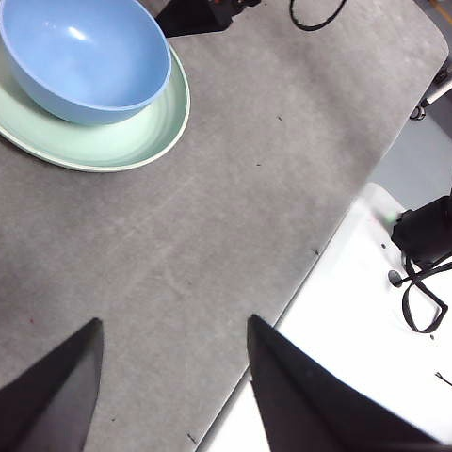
left/right shift for the blue bowl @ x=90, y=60	Left: 8 centimetres
the blue bowl range from camera	40 centimetres
in-plane offset from the gripper's centerline to the green plate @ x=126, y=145	Left: 5 centimetres; up: 1 centimetre
gripper-frame vertical shift to the blue bowl	Up: 8 centimetres
the green plate ahead of fingertips along the gripper's axis	28 centimetres
